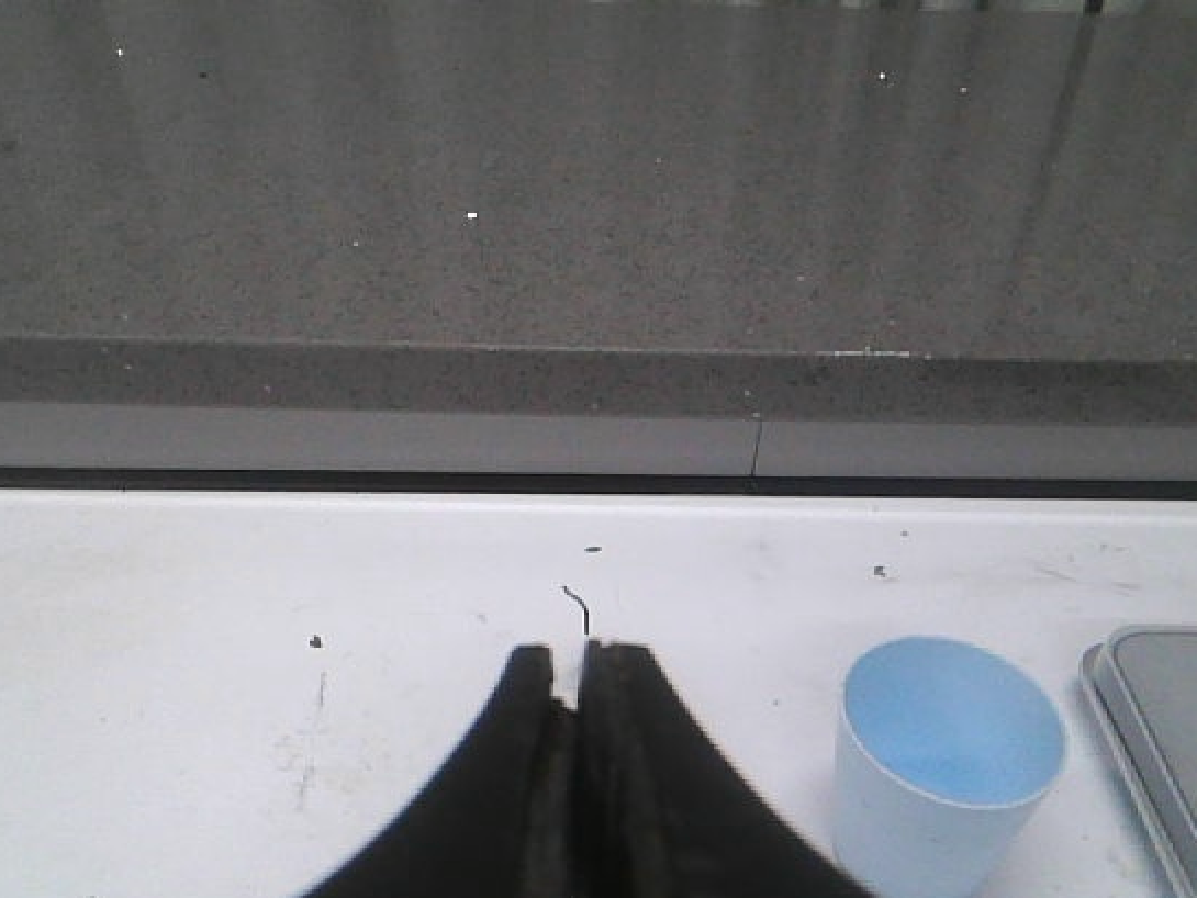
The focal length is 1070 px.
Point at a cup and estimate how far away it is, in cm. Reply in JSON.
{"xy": [952, 745], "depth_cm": 42.6}
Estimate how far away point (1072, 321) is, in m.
0.56
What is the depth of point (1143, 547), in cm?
56.9
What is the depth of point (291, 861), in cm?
41.4
